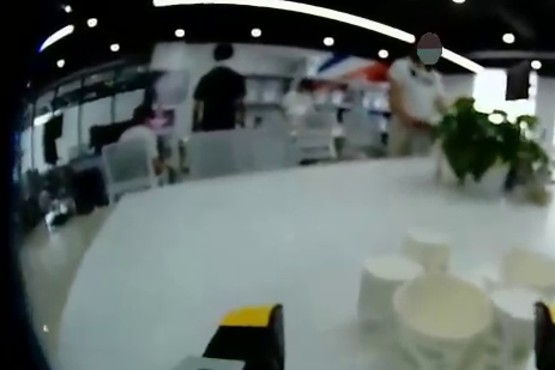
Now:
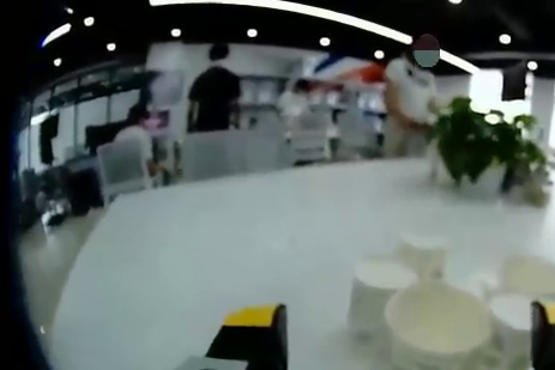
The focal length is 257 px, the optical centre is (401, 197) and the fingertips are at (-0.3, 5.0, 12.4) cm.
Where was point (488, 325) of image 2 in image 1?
[489, 313]
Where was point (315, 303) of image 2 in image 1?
[321, 299]
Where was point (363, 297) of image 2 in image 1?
[372, 288]
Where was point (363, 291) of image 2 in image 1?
[372, 282]
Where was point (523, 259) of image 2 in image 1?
[525, 254]
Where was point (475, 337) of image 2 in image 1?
[477, 324]
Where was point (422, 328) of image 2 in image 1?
[427, 315]
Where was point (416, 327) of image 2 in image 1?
[422, 314]
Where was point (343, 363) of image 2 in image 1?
[352, 352]
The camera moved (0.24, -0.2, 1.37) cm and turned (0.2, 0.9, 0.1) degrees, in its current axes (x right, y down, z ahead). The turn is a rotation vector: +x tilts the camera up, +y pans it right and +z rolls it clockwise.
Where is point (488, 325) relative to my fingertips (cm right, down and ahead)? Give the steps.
In image 1: (489, 313)
Lens distortion: too large to triangulate
Depth by eye ≈ 15.3 cm
Right of the camera ≈ 6.0 cm
Down from the camera ≈ 8.8 cm
Offset = (right, down, depth) − fingertips = (6.0, 8.8, 15.3) − (-0.3, 5.0, 12.4) = (6.3, 3.8, 2.9) cm
Between the fingers? no
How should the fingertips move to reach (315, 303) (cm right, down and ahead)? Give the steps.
In image 1: (321, 299)
Lens distortion: too large to triangulate
Depth by eye ≈ 26.2 cm
Right of the camera ≈ -9.7 cm
Down from the camera ≈ 12.1 cm
Offset = (right, down, depth) − fingertips = (-9.7, 12.1, 26.2) − (-0.3, 5.0, 12.4) = (-9.4, 7.1, 13.8) cm
Between the fingers? no
